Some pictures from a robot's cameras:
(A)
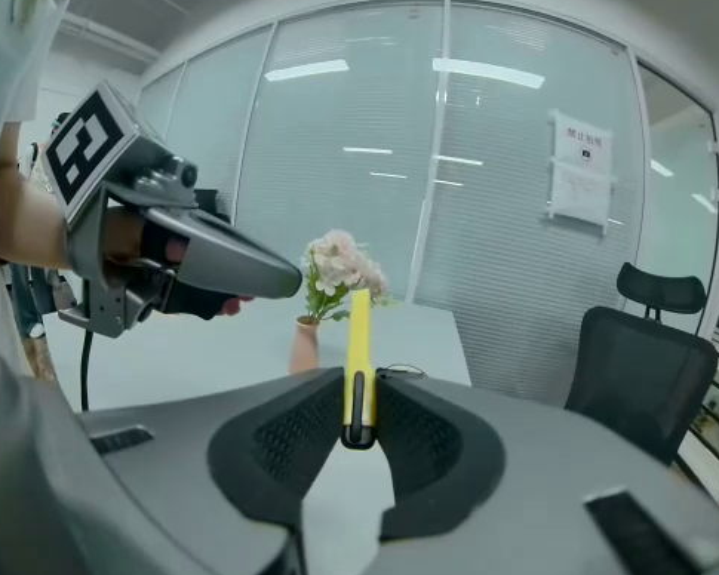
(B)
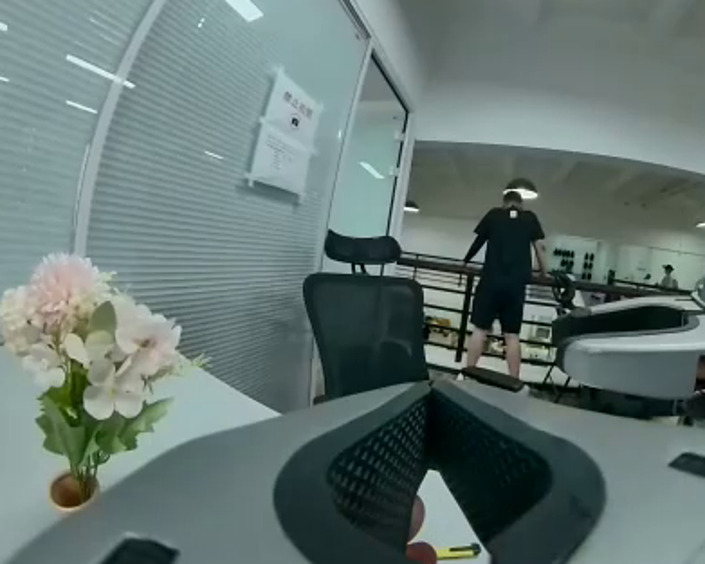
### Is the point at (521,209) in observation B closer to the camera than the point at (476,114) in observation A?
No.

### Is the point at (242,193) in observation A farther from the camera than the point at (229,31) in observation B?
Yes.

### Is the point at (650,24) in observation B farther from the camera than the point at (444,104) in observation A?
Yes.

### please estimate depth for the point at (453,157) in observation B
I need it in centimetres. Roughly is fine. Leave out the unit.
408

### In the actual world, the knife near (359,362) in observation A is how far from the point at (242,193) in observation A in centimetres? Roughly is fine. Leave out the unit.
143

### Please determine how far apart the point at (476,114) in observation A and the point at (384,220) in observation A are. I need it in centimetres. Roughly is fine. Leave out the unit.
65

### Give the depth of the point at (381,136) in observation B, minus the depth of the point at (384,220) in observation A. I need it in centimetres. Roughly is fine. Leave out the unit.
96

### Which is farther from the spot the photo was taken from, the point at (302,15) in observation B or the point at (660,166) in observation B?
point at (660,166) in observation B

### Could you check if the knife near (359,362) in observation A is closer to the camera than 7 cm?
No.

